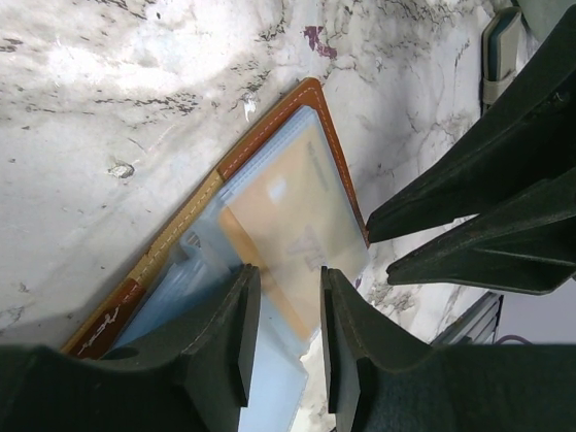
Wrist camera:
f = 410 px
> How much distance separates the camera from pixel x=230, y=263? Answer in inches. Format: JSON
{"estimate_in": 5.5}
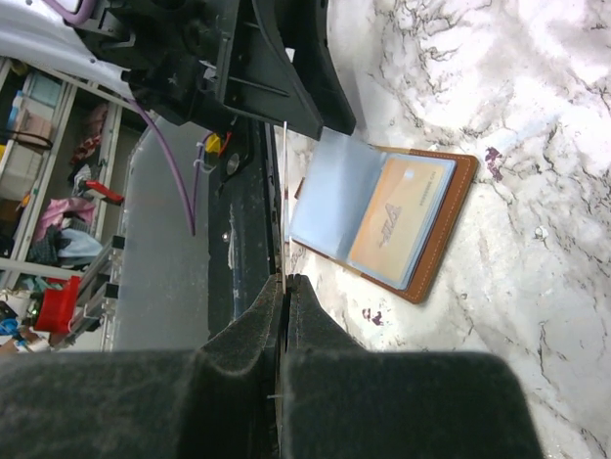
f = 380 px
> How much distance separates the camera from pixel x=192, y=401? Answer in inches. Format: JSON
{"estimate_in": 1.5}
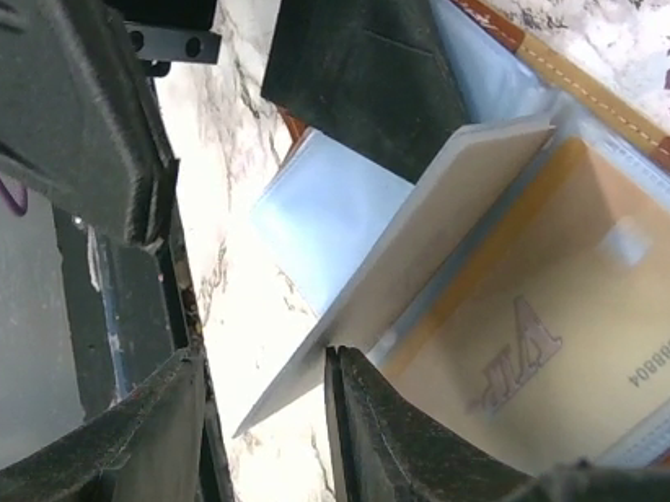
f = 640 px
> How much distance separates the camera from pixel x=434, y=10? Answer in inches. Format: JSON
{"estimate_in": 7.0}
